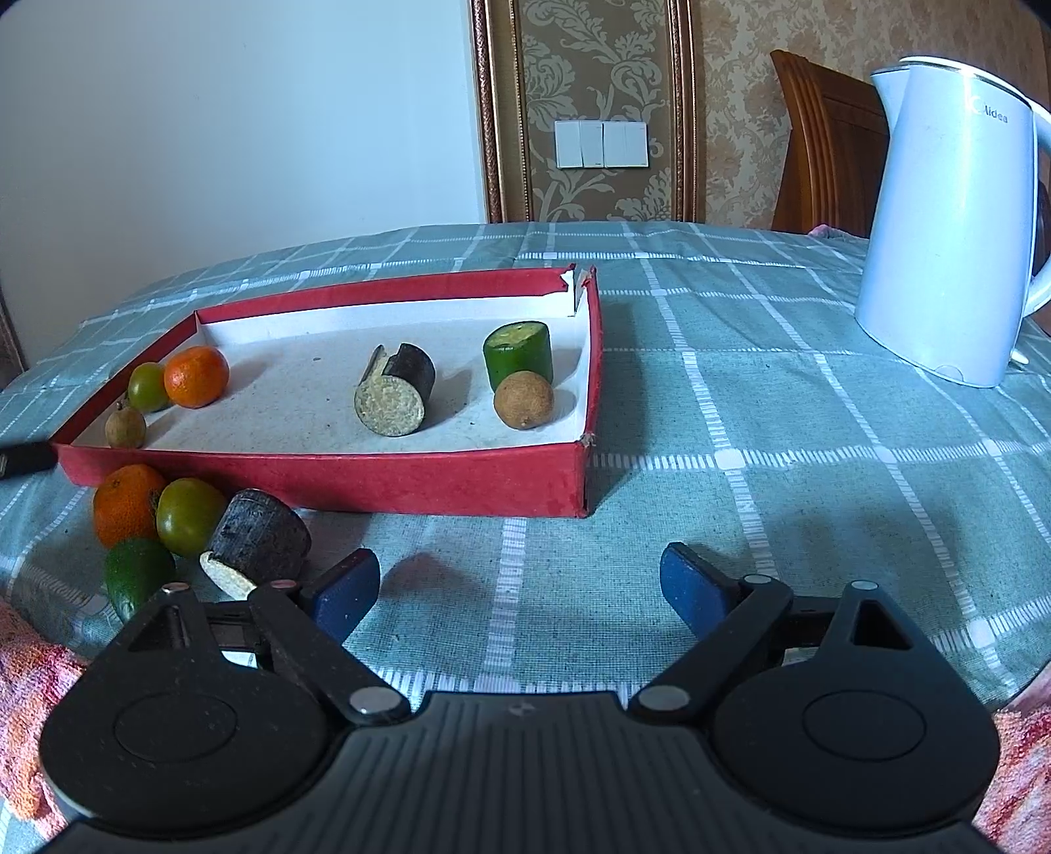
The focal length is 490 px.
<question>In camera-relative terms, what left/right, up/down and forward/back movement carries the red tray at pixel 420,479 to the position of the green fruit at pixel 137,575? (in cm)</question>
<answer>Left: 10.5 centimeters, down: 3.6 centimeters, back: 3.6 centimeters.</answer>
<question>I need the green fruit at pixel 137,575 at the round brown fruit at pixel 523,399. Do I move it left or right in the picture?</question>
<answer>Right.</answer>
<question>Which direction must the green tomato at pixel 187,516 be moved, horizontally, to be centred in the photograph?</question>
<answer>Right.</answer>
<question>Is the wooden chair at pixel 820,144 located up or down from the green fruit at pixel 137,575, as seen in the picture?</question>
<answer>Up.</answer>
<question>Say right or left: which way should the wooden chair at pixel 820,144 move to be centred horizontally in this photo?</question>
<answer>Left.</answer>
